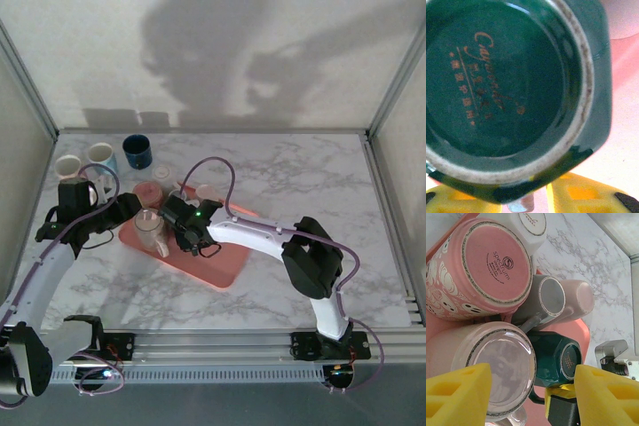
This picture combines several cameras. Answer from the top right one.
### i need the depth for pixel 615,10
14.3 centimetres

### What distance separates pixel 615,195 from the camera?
6.2 centimetres

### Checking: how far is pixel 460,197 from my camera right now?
6.0 centimetres

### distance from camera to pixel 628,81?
14.8 centimetres

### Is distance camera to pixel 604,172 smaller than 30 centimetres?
Yep

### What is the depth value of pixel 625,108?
15.0 centimetres

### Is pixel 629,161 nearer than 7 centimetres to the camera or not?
Nope

